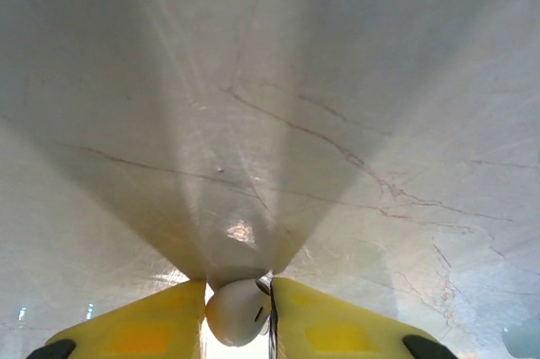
Would the white earbud near (239, 308) make it through a 0.04 m-wide passage?
[A] No
[B] Yes
B
What depth does the camera see the white earbud near (239, 308) at?
[A] 0.08 m
[B] 0.12 m
A
